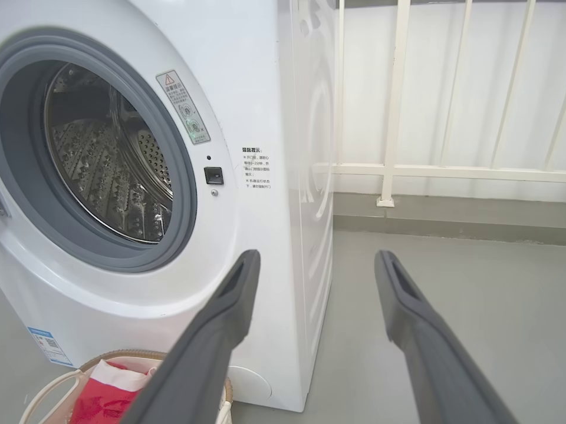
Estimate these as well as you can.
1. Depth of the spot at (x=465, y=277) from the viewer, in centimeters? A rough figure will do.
86 centimeters.
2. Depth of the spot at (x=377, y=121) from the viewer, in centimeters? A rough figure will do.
120 centimeters.
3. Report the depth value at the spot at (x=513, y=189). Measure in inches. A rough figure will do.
47 inches.
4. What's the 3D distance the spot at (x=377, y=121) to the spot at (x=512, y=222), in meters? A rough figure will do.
0.66 meters.
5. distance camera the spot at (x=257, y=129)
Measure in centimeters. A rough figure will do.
32 centimeters.
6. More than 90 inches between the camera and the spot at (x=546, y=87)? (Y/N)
N.
